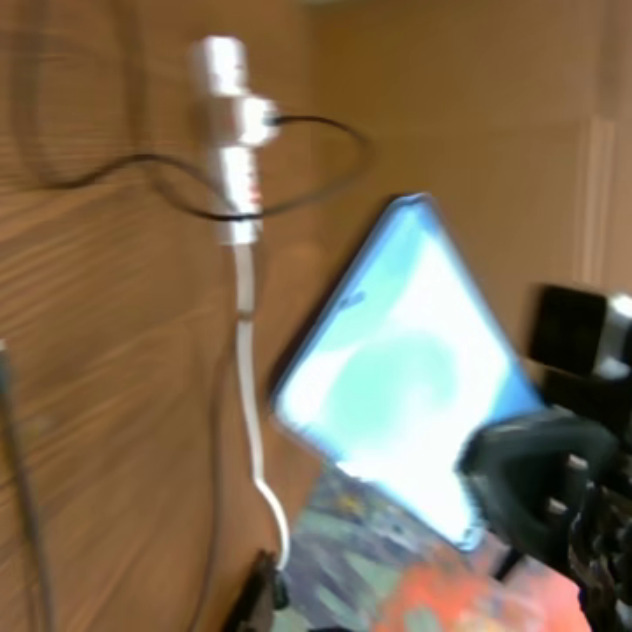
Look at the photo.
### What is the projected distance from the fingertips to the phone along the approach direction? (in centimetres)
9

### What's the left-right separation from the fingertips to the phone? (in centimetres) Use signs: + is right.
4

